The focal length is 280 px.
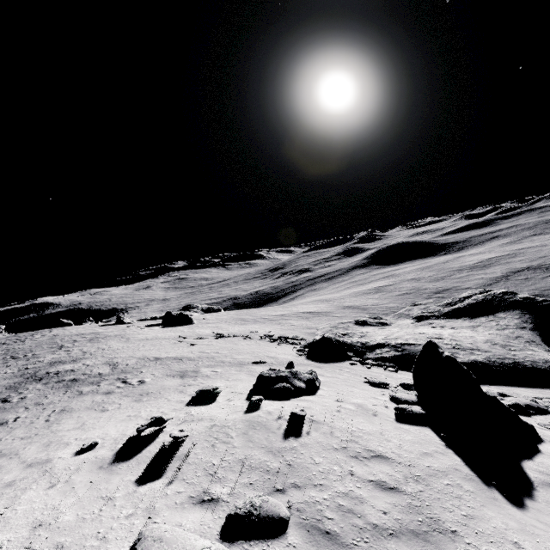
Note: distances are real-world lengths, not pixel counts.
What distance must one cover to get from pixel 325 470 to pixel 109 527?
4.40 meters

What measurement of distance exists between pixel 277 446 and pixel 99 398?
12580mm

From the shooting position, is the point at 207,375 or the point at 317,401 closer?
the point at 317,401

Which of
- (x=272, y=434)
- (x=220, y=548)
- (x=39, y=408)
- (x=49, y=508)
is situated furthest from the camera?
(x=39, y=408)

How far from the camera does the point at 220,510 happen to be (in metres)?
5.28

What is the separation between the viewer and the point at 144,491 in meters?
6.01

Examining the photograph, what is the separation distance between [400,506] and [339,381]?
983cm

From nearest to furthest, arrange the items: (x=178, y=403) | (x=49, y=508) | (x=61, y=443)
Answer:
(x=49, y=508) → (x=61, y=443) → (x=178, y=403)

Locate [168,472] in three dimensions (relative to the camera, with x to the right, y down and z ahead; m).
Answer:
(-2.63, 4.85, 6.76)

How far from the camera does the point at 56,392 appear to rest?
57.2 ft

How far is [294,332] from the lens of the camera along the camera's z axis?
40.0 metres

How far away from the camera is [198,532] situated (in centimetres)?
474

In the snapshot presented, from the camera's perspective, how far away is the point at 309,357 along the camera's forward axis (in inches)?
925

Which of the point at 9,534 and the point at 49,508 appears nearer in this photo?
the point at 9,534

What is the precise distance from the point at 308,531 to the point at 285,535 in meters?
0.41

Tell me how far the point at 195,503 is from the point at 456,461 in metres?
6.47

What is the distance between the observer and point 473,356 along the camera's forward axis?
2053 centimetres

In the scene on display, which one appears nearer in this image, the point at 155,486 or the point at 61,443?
the point at 155,486

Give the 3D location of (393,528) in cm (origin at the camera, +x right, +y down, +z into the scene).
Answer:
(215, 460, 500)

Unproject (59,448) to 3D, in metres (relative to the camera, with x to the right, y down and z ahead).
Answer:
(-6.93, 5.57, 8.85)

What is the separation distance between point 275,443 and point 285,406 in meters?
2.46

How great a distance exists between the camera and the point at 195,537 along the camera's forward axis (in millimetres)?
4332

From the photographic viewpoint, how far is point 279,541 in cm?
462
